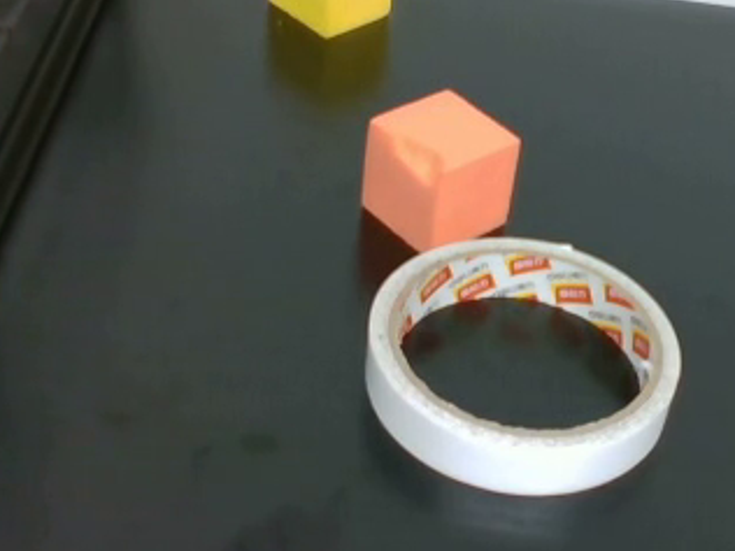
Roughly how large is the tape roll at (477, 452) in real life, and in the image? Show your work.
Actual size ~ 8.8 cm
Opposite edges: (368, 341), (673, 392)
Size in the image = sqrt((673 - 368)**2 + (392 - 341)**2) = 309 px
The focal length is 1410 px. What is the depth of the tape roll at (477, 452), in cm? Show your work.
Depth = focal length * actual size / size in the image = 1410 * 8.8 / 309 = 40.2 cm
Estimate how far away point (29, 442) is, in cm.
37.5
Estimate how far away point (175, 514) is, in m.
0.36
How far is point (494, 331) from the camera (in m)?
0.44
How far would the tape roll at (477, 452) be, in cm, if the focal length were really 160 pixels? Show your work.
Depth = focal length * actual size / size in the image = 160 * 8.8 / 309 = 4.6 cm
